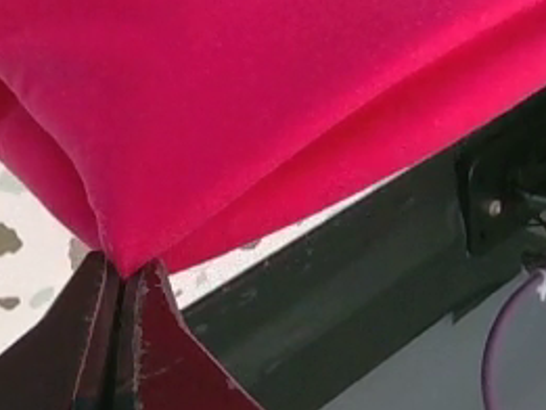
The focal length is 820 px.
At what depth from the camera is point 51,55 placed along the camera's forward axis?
0.169 metres

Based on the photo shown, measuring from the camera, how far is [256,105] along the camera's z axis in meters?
0.155

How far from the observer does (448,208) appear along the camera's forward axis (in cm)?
48.8

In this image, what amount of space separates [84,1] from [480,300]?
1.365 ft

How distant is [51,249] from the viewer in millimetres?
327

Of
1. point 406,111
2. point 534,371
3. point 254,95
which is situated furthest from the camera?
point 534,371

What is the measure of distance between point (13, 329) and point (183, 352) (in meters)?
0.254

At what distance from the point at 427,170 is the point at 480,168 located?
34mm

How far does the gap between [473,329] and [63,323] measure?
0.477m

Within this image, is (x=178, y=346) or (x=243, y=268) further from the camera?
(x=243, y=268)

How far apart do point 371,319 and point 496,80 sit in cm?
29.3

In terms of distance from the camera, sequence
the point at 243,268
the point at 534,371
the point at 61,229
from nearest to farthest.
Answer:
the point at 61,229 < the point at 243,268 < the point at 534,371

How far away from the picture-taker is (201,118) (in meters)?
0.152

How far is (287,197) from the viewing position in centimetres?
16.9

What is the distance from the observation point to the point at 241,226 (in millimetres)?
164

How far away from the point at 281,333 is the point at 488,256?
166 millimetres

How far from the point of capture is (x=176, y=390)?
0.086 meters

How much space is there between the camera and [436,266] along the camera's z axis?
1.637ft

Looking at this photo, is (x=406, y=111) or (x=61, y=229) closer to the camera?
(x=406, y=111)

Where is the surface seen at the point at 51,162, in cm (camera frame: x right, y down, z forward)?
(-4.9, -0.9, 17.6)

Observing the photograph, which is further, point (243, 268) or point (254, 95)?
point (243, 268)

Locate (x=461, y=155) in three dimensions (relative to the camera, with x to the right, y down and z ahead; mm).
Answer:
(105, -29, 478)

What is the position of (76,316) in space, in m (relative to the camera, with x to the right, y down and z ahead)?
(-0.026, 0.015, 0.108)
